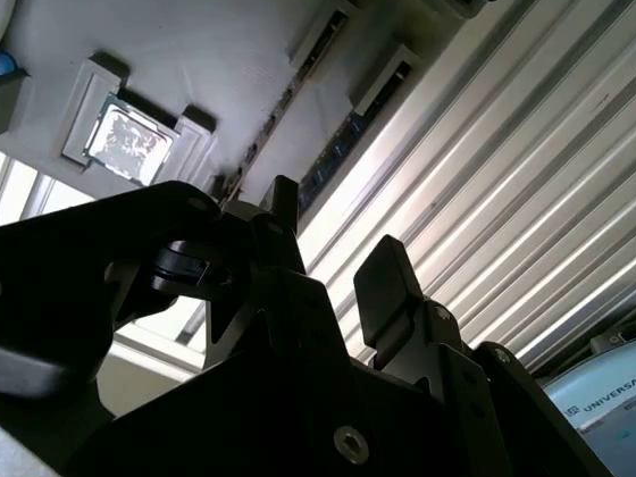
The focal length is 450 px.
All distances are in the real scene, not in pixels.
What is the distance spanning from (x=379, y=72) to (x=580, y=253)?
18.1 centimetres

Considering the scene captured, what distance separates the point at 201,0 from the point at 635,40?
0.693 ft

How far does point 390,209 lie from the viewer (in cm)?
26.6

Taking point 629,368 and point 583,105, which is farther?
point 629,368

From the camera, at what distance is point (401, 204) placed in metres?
0.265

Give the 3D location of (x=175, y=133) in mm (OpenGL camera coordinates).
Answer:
(-70, 51, -220)

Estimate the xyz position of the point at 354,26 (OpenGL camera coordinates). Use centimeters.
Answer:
(1.7, 9.8, -20.9)

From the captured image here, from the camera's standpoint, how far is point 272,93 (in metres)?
0.222

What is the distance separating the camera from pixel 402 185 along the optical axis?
259 mm

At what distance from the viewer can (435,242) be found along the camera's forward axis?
0.280 m

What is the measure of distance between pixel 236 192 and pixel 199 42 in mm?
76

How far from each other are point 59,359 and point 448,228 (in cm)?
24.4

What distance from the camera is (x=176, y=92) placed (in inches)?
8.62

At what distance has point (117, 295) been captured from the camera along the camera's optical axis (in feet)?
0.271

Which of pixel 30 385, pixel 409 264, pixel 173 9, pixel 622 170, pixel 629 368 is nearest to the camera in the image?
pixel 30 385

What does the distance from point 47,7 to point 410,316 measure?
0.670ft

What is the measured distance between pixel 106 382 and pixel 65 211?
28.9cm

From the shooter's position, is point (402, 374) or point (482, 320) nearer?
point (402, 374)

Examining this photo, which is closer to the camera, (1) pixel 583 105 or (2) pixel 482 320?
(1) pixel 583 105

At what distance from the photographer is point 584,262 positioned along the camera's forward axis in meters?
0.294

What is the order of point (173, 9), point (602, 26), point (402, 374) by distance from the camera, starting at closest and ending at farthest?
point (402, 374) < point (173, 9) < point (602, 26)

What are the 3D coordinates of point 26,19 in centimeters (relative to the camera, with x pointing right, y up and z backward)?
(-13.0, 9.8, -19.8)

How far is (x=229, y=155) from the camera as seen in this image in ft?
0.776
